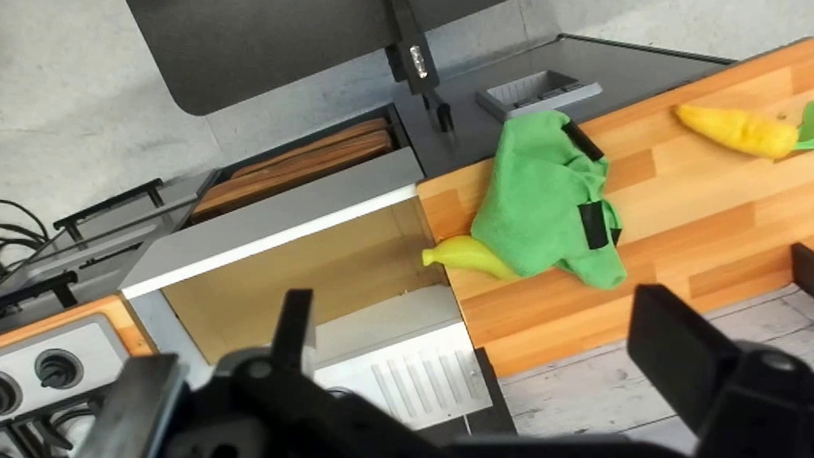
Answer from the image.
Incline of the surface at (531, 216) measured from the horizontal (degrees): 14
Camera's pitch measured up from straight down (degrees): 21
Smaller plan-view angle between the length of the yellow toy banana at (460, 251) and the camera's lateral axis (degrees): 9
